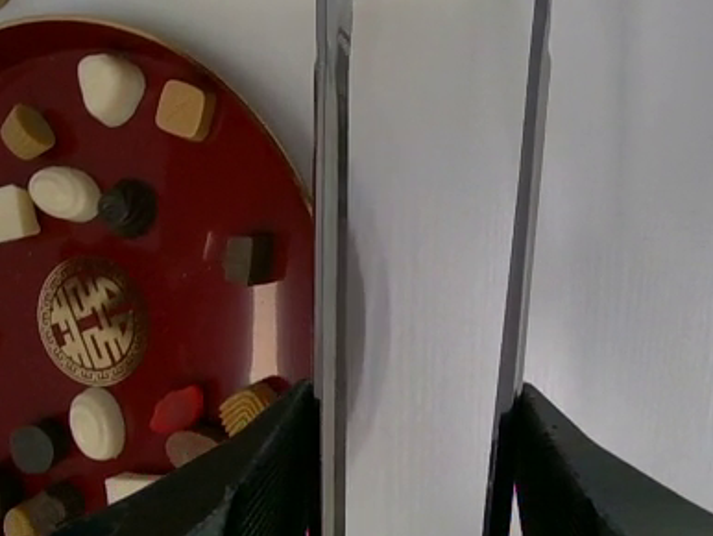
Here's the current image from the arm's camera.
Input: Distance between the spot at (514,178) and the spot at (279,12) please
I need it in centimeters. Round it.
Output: 14 cm
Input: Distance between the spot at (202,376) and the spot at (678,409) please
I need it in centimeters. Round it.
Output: 23 cm
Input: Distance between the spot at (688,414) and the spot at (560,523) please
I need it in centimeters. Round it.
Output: 25 cm
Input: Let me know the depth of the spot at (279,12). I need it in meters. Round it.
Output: 0.35 m
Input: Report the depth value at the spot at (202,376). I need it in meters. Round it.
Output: 0.38 m
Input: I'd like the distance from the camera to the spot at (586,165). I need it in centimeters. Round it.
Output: 31 cm
